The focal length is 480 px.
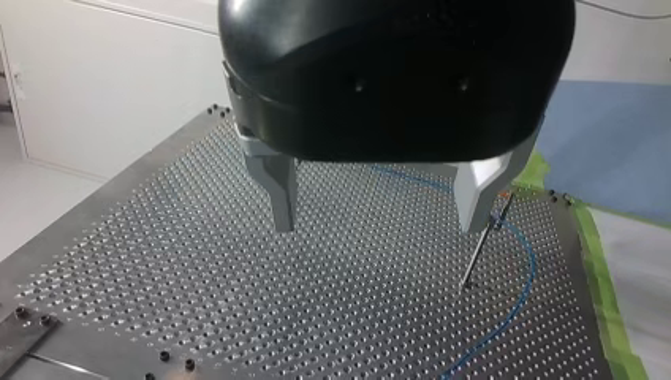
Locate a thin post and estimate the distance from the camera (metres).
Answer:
(477, 255), 0.702 metres

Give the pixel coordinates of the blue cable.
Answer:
(532,268)

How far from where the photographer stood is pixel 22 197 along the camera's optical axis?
1.871 meters

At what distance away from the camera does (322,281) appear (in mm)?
679

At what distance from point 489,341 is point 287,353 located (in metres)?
0.269

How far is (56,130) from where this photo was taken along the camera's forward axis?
74.66 inches

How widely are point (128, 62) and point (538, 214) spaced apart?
140.6 cm

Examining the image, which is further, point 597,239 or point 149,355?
point 597,239

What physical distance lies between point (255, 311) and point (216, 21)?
1.208 metres

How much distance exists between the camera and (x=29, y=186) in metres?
1.928

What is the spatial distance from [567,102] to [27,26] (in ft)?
5.850

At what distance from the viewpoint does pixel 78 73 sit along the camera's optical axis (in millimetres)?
1726

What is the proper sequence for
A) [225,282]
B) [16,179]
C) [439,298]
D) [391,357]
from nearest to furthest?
[391,357], [225,282], [439,298], [16,179]

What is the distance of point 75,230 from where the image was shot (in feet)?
2.219

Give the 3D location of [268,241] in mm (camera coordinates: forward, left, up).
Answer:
(730, 111, -55)

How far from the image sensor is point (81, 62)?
169.8cm

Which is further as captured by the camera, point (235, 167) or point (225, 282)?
point (235, 167)

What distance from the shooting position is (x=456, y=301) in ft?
2.269

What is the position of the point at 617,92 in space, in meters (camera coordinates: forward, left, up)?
(1.335, -0.765, 0.311)
